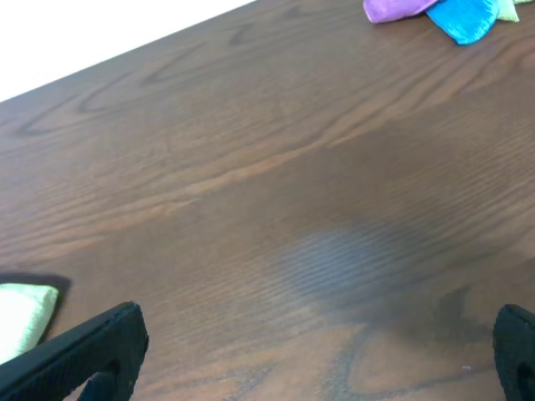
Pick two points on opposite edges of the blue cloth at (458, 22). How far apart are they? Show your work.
Actual span ≈ 6.7 cm
Opposite edges: (435, 22), (494, 22)
Apparent span = 494 - 435 = 59 px
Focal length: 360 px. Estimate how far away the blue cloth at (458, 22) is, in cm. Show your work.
Distance from the camera = focal length × actual span / apparent span = 360 × 6.7 / 59 = 40.9 cm
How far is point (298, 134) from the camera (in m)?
0.397
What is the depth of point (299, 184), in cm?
35.9
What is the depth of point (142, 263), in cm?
34.4
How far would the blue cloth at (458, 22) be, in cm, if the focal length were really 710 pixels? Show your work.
Distance from the camera = focal length × actual span / apparent span = 710 × 6.7 / 59 = 80.6 cm
